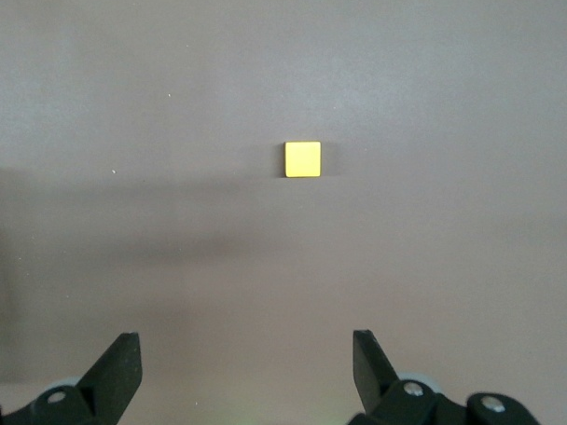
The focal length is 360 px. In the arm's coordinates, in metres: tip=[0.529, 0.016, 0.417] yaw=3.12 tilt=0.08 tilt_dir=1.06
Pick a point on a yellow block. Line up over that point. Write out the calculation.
Yellow block: pixel (302, 155)
Spot straight below the gripper: (271, 192)
Gap right in the picture ≈ 0.048 m
Gap up in the picture ≈ 0.062 m
Picture right, in the arm's axes = (cos(yaw), sin(yaw)) = (cos(3.12), sin(3.12)) = (-1.000, 0.022)
Picture up, in the arm's axes = (-sin(yaw), cos(yaw)) = (-0.022, -1.000)
Move = gap right × picture right + gap up × picture up = 0.048 × (-1.000, 0.022) + 0.062 × (-0.022, -1.000) = (-0.049, -0.061) m
Target = tip + move = (0.529, 0.016) + (-0.049, -0.061) = (0.480, -0.045) m
Distance to move = √((-0.049)² + (-0.061)²) = 0.078 m
Lined up before moving (within 0.02 m)? 0.078 ≥ 0.02, so no
